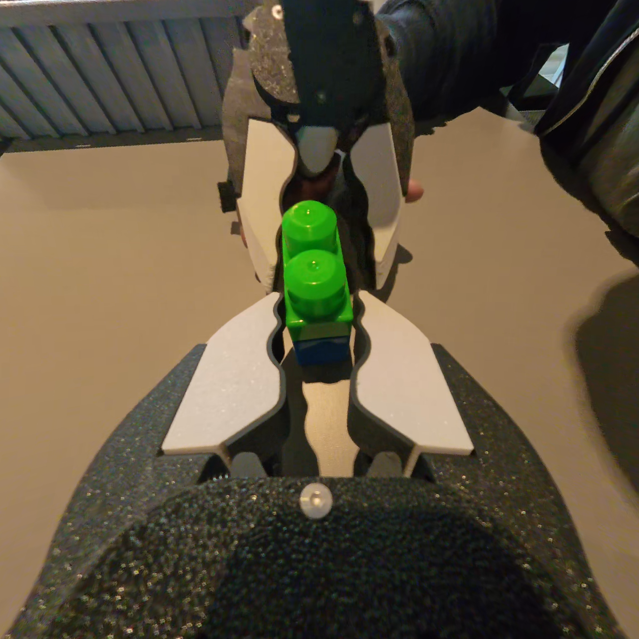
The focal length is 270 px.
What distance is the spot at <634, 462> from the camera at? 14.2 cm
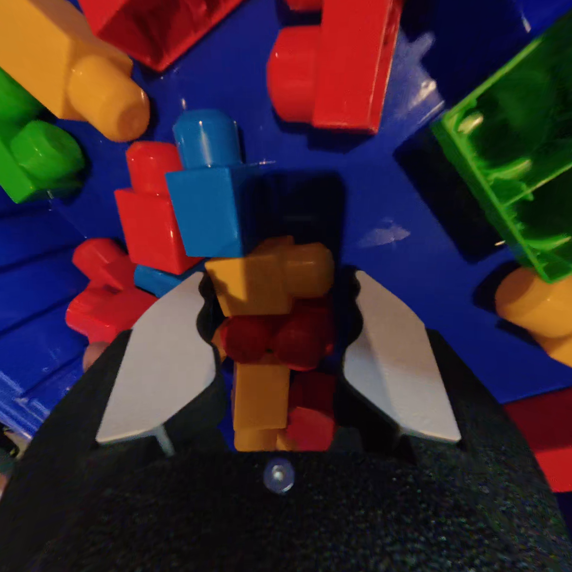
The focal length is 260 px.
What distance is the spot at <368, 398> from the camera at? 6.6 cm
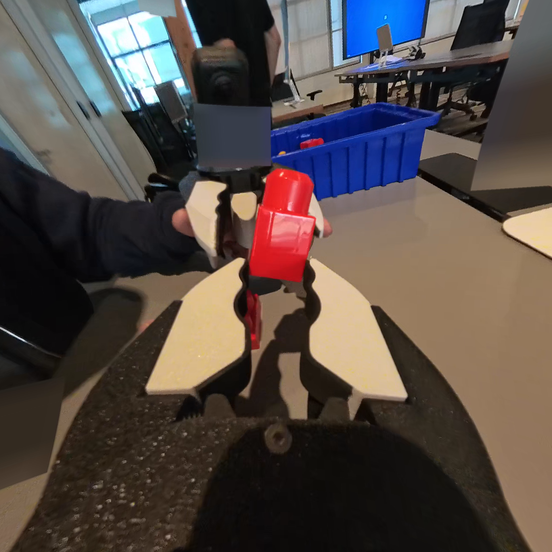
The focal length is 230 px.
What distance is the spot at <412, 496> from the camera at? 4.3 cm
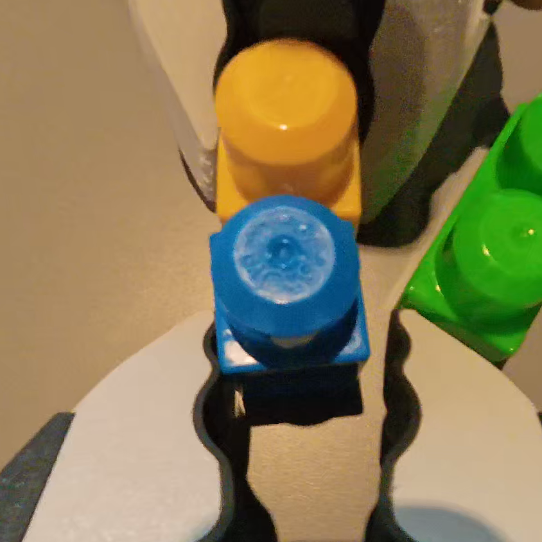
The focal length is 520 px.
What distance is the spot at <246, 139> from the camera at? 10.2 cm
